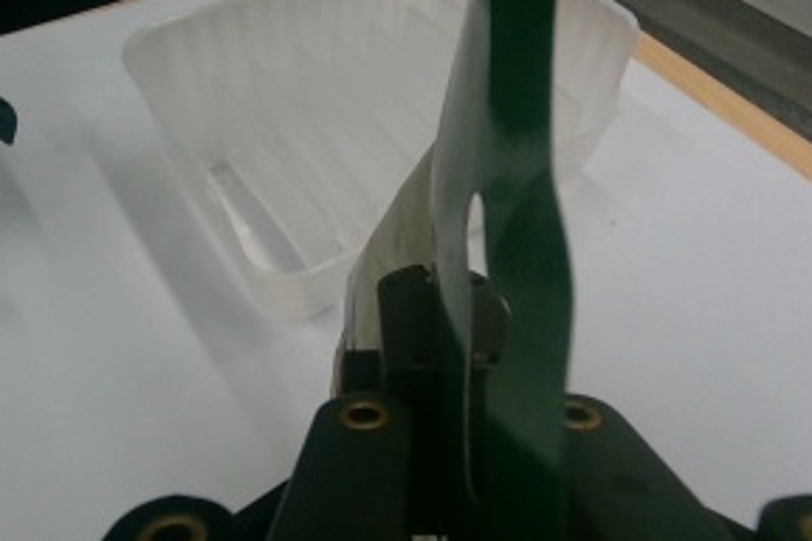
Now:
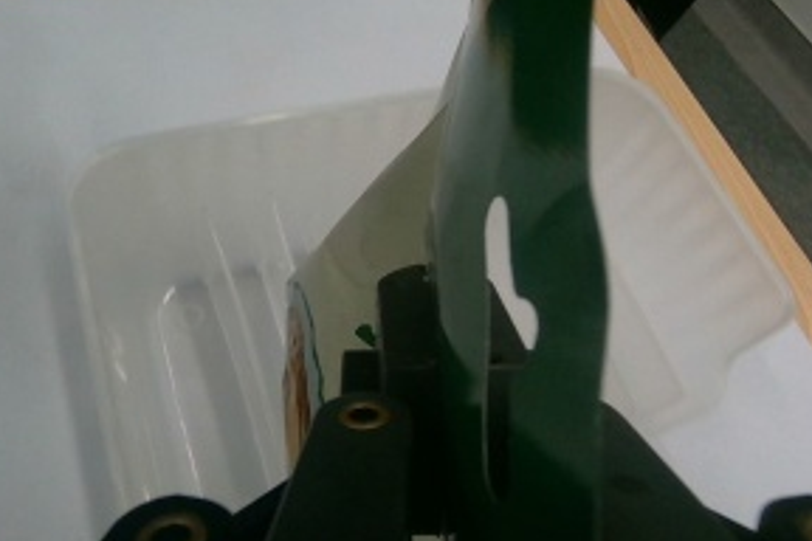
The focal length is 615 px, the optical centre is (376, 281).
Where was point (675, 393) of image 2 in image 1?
[578, 110]
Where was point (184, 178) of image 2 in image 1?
[191, 55]
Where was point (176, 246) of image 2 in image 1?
[196, 124]
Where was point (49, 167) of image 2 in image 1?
[90, 120]
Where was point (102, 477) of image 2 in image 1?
[183, 289]
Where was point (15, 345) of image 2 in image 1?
[96, 226]
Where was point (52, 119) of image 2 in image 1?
[83, 92]
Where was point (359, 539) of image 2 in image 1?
on the gripper
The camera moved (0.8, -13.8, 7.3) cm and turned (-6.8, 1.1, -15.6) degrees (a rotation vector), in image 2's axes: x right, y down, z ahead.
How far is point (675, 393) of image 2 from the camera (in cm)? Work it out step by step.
Same point in image 1: (578, 110)
Lens distortion: small
Without the rotation = (578, 110) rotated by (6.8, -1.1, 15.6) degrees = (622, 93)
Disparity in y = 93 − 393 = -300 px
Pixels from centre = 93 − 281 = -188 px
Depth = (focal length × move down − pixels from centre × move ahead) ÷ disparity = (615 × (-13.8) − (-188) × 7.3) ÷ (-300) = (-8487 − (-1372.4)) ÷ (-300) = -7114.6 ÷ (-300) = 23.7 cm
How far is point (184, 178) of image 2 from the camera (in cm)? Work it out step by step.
Same point in image 1: (191, 55)
Lens distortion: small
Without the rotation = (191, 55) rotated by (6.8, -1.1, 15.6) degrees = (249, -80)
Disparity in y = -80 − 178 = -258 px
Pixels from centre = -80 − 281 = -361 px
Depth = (focal length × move down − pixels from centre × move ahead) ÷ disparity = (615 × (-13.8) − (-361) × 7.3) ÷ (-258) = (-8487 − (-2635.3)) ÷ (-258) = -5851.7 ÷ (-258) = 22.7 cm
